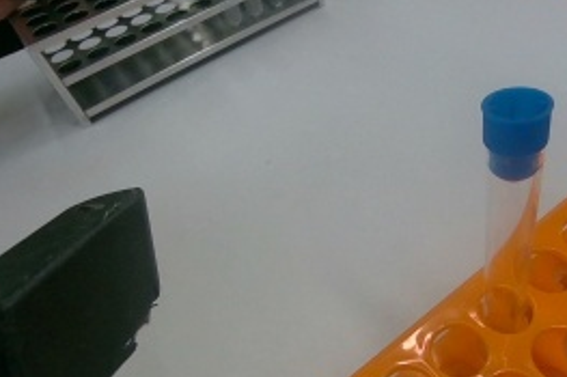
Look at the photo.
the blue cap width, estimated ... 15 millimetres.
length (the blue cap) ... 22 millimetres.
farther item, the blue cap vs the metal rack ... The metal rack.
